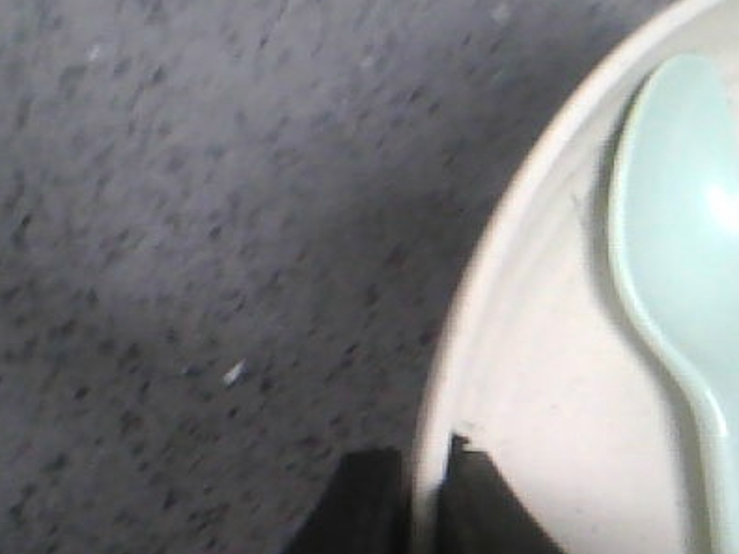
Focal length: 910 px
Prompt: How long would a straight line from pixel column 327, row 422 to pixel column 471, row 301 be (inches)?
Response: I get 3 inches.

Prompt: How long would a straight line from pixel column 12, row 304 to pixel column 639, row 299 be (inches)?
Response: I get 4 inches.

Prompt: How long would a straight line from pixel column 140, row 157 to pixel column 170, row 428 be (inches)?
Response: I get 2 inches.

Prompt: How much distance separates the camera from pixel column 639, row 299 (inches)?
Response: Its depth is about 6 inches.

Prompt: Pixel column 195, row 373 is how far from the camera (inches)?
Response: Looks like 7 inches.

